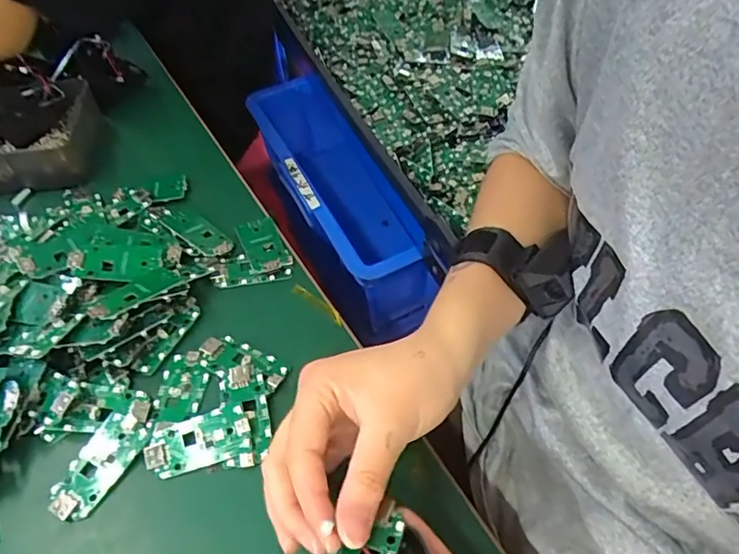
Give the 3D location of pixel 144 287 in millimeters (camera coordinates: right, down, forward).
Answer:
(-161, 8, 371)

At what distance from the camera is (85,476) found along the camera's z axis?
313 millimetres

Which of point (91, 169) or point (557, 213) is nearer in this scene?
point (557, 213)

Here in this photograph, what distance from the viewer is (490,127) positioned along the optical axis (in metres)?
0.571

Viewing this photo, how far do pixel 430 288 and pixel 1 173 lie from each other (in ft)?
1.513

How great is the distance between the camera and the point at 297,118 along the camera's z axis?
815 millimetres

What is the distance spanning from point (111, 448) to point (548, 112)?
0.339 meters

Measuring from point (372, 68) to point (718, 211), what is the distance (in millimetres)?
513

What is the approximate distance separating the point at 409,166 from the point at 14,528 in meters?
0.438

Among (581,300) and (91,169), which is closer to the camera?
(581,300)

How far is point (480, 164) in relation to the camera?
20.88 inches

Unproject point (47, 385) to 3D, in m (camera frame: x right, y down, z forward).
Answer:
(-0.210, 0.071, 0.338)

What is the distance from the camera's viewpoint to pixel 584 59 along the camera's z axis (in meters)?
0.277

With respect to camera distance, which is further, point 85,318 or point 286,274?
point 286,274

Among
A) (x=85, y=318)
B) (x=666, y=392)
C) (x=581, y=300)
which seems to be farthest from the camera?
(x=85, y=318)

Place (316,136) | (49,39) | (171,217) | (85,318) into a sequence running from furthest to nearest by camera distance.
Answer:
(316,136)
(49,39)
(171,217)
(85,318)

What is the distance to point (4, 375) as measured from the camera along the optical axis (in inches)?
13.17

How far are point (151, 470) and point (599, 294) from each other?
0.280 m

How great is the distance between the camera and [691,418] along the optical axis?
24.0 cm

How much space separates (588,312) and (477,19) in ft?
1.789

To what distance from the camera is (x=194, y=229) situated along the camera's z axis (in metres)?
0.432

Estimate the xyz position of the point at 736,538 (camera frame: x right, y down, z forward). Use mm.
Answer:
(196, 140, 277)

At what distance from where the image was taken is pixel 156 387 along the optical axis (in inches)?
13.85
